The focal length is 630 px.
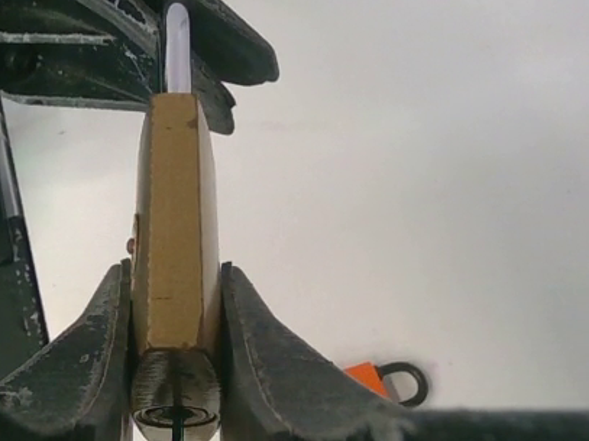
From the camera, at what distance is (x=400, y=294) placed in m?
0.47

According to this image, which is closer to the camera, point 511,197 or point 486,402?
point 486,402

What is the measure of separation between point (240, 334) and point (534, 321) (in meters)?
0.41

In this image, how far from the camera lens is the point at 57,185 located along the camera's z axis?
0.52 m

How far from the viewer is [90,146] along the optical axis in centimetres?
53.1

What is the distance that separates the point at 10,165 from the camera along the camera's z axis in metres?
0.52

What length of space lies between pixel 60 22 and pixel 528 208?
1.353 feet

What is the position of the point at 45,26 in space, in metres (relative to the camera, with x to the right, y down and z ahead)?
(-0.070, -0.055, 0.166)

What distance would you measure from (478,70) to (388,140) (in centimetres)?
10.4

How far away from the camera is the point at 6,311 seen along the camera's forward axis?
0.46 metres

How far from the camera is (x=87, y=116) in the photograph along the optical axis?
1.788ft

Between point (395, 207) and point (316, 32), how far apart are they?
189 mm

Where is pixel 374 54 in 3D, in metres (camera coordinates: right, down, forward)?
(0.068, -0.147, 0.566)

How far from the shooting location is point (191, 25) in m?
0.15

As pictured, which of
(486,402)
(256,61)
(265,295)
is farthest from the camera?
(265,295)

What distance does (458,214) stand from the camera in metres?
0.50

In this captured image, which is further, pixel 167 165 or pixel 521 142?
pixel 521 142

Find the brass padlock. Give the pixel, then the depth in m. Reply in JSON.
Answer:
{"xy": [175, 204], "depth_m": 0.101}

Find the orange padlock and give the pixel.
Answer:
(375, 378)
